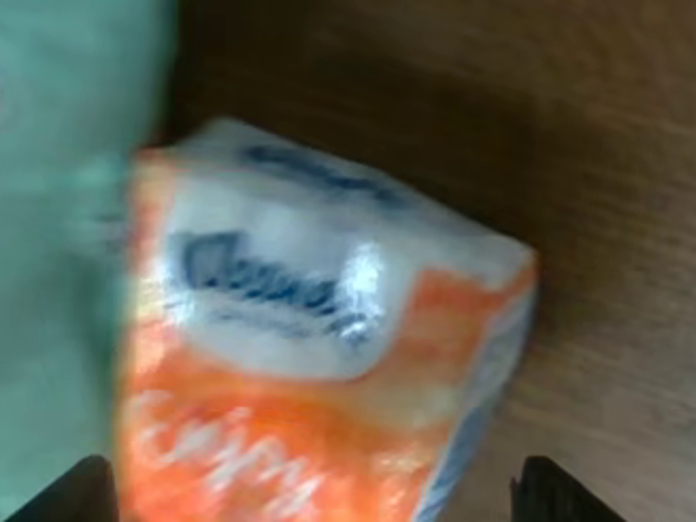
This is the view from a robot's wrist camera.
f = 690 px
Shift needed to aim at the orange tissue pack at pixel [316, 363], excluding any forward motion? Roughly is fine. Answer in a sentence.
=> Slide 2 mm right and 20 mm up.
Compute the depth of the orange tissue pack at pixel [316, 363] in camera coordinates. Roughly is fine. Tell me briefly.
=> Roughly 90 mm.
